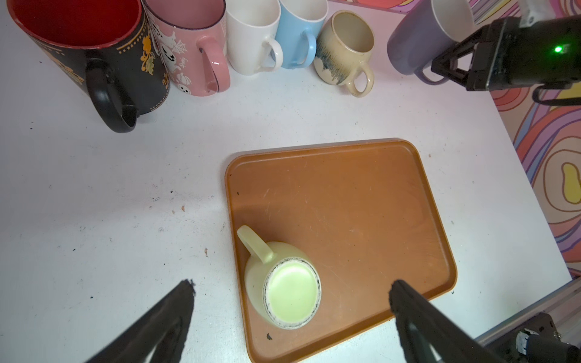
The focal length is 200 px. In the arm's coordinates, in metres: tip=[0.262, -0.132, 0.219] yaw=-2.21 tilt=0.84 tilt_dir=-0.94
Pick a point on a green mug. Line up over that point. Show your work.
Green mug: pixel (285, 293)
Where the gripper would land: (252, 269)
Gap right in the picture ≈ 0.026 m
Gap up in the picture ≈ -0.018 m
Picture right, in the arm's axes = (cos(yaw), sin(yaw)) = (cos(-2.21), sin(-2.21)) = (-0.597, -0.803)
Picture up, in the arm's axes = (-sin(yaw), cos(yaw)) = (0.803, -0.597)
Move = gap right · picture right + gap up · picture up = 0.026 · (-0.597, -0.803) + (-0.018) · (0.803, -0.597) = (-0.030, -0.010) m
Target = tip + move = (0.262, -0.132) + (-0.030, -0.010) = (0.232, -0.142) m
Length of the move = √((-0.030)² + (-0.010)²) = 0.032 m
Lined up to begin with (within 0.02 m)? 0.032 ≥ 0.02, so no
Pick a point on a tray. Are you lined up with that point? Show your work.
Tray: pixel (362, 201)
Where the gripper would land: (252, 269)
Gap right in the picture ≈ 0.193 m
Gap up in the picture ≈ 0.095 m
Picture right, in the arm's axes = (cos(yaw), sin(yaw)) = (cos(-2.21), sin(-2.21)) = (-0.597, -0.803)
Picture up, in the arm's axes = (-sin(yaw), cos(yaw)) = (0.803, -0.597)
Move = gap right · picture right + gap up · picture up = 0.193 · (-0.597, -0.803) + 0.095 · (0.803, -0.597) = (-0.039, -0.212) m
Target = tip + move = (0.262, -0.132) + (-0.039, -0.212) = (0.223, -0.344) m
Length of the move = √((-0.039)² + (-0.212)²) = 0.216 m
Lined up (within 0.02 m)? 0.216 ≥ 0.02, so no
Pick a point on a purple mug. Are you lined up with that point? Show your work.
Purple mug: pixel (415, 40)
Where the gripper would land: (252, 269)
Gap right in the picture ≈ 0.216 m
Gap up in the picture ≈ 0.298 m
Picture right, in the arm's axes = (cos(yaw), sin(yaw)) = (cos(-2.21), sin(-2.21)) = (-0.597, -0.803)
Picture up, in the arm's axes = (-sin(yaw), cos(yaw)) = (0.803, -0.597)
Move = gap right · picture right + gap up · picture up = 0.216 · (-0.597, -0.803) + 0.298 · (0.803, -0.597) = (0.110, -0.351) m
Target = tip + move = (0.262, -0.132) + (0.110, -0.351) = (0.372, -0.483) m
Length of the move = √(0.110² + (-0.351)²) = 0.368 m
Lined up (within 0.02 m)? 0.368 ≥ 0.02, so no
